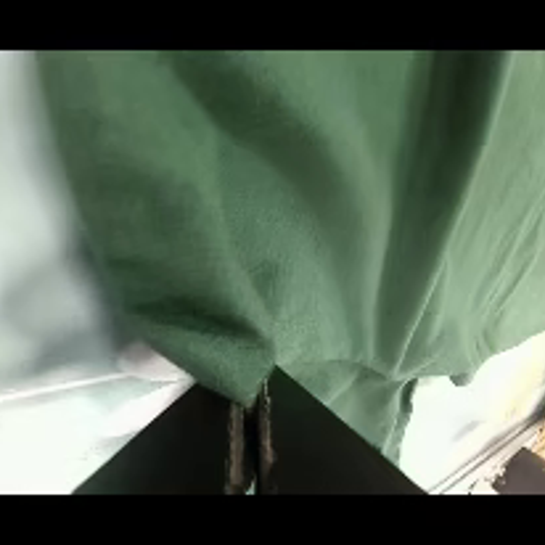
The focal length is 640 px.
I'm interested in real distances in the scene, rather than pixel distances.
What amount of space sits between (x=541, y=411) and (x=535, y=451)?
0.06 metres

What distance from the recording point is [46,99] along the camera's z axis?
11.1 centimetres

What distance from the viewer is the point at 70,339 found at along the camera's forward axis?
0.14 metres

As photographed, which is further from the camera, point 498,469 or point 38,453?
point 498,469

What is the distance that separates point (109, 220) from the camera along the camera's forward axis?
0.13 m

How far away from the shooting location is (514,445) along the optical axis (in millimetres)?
662

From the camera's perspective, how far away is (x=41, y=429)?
14.8 cm

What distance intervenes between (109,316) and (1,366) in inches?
1.02

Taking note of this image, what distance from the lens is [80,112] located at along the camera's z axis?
11.4cm

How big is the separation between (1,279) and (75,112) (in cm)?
3.5

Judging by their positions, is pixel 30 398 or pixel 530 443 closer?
pixel 30 398

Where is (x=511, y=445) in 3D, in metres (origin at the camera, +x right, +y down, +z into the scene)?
(0.244, 0.177, 0.651)

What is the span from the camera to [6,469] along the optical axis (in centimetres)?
14.6

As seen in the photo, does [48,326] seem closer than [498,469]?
Yes

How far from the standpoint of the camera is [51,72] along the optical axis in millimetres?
109

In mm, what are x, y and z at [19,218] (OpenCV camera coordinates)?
(-47, -10, 118)

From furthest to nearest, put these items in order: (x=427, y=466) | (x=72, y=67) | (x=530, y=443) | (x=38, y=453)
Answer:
(x=530, y=443) > (x=427, y=466) > (x=38, y=453) > (x=72, y=67)

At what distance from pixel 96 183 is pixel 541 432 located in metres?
0.75

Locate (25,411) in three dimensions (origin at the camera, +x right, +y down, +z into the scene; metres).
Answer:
(-0.056, 0.031, 0.142)

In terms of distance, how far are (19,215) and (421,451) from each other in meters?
0.38

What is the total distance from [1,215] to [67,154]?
0.055 feet

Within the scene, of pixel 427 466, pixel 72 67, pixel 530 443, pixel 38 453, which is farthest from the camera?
pixel 530 443

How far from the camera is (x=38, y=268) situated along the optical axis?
127 millimetres
